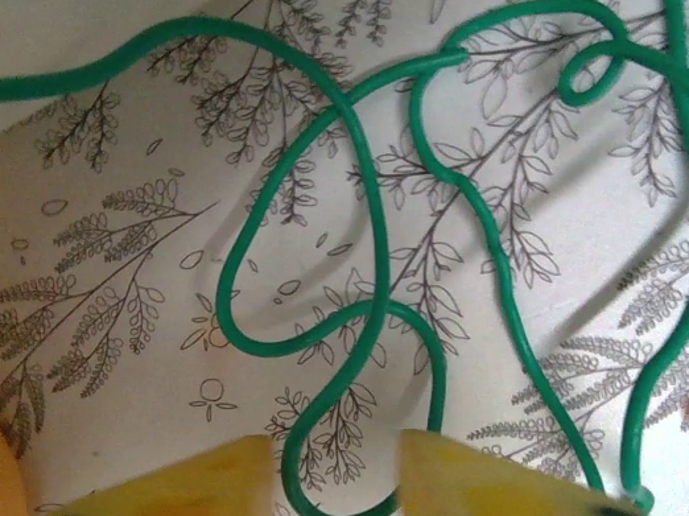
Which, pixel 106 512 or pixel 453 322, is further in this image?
pixel 453 322

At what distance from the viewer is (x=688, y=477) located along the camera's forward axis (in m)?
0.107

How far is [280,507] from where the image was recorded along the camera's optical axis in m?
0.117

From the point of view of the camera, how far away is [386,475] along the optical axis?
11.4 cm

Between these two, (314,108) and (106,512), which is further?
(314,108)

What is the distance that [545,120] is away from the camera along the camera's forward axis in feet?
0.348

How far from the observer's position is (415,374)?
0.368 feet

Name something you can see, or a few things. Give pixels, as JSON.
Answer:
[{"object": "long green cable", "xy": [349, 151]}]

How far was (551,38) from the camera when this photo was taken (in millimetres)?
105

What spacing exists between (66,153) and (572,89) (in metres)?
0.112

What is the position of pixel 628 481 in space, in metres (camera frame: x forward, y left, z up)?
(0.107, -0.059, -0.046)

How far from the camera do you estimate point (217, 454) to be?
3.20 inches

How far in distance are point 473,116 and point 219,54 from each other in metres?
0.057

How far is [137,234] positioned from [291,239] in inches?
1.44

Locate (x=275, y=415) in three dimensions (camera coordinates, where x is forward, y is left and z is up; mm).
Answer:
(116, 16, -36)

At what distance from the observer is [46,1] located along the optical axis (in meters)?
0.115
